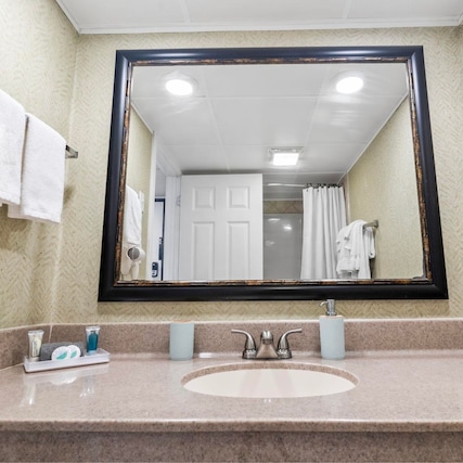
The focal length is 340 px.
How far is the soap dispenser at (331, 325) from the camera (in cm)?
109.8
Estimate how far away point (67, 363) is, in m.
0.993
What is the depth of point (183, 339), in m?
1.104
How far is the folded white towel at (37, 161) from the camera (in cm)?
103.4
